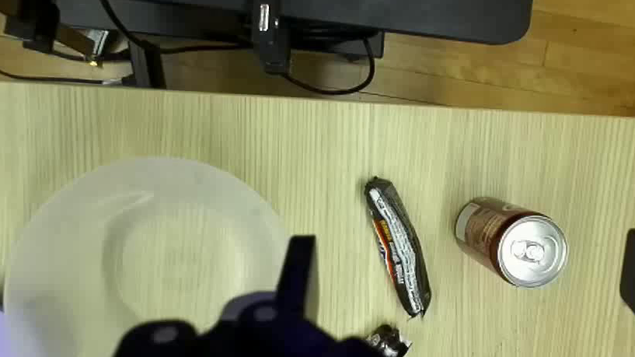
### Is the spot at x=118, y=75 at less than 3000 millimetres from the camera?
yes

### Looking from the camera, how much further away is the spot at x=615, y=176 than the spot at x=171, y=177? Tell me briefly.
The range offset of the spot at x=615, y=176 beyond the spot at x=171, y=177 is 71 millimetres.

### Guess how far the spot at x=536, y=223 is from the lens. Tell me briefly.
Looking through the camera, the spot at x=536, y=223 is about 396 millimetres away.

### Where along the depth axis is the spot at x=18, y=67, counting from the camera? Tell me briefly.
The z-distance from the camera to the spot at x=18, y=67 is 1170 millimetres.

